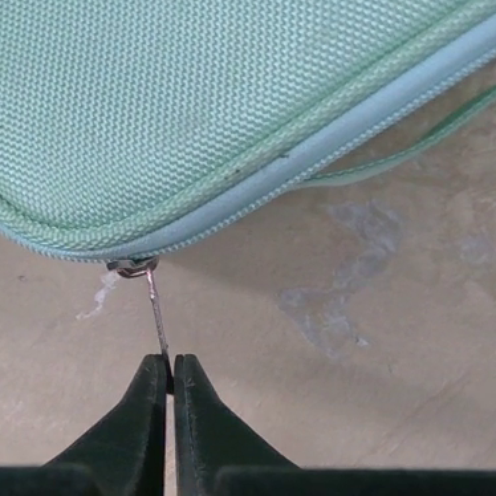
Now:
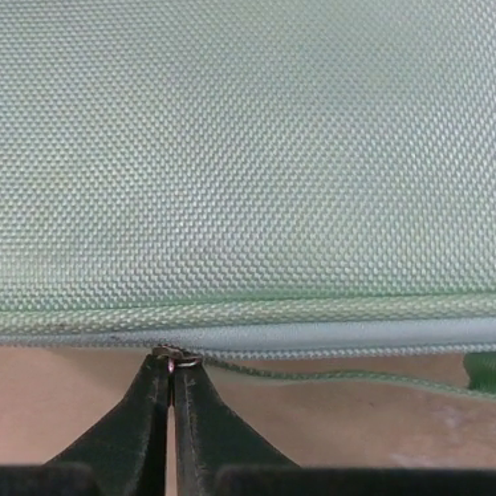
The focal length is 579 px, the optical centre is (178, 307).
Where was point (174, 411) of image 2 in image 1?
on the gripper
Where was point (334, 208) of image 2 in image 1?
out of view
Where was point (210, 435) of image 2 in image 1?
on the gripper
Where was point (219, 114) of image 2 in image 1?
out of view
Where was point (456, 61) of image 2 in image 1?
out of view
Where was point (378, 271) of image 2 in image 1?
out of view
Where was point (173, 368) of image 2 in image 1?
on the gripper
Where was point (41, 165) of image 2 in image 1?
out of view
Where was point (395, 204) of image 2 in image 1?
out of view
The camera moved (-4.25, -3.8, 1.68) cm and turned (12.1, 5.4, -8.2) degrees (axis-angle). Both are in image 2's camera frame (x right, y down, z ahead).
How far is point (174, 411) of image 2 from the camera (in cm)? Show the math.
Match in image 1: it moves with the camera, so can't triangulate
Depth ~ 11.3 cm
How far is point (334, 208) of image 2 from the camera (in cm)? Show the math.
Match in image 1: out of view, so can't triangulate
Depth ~ 12.5 cm
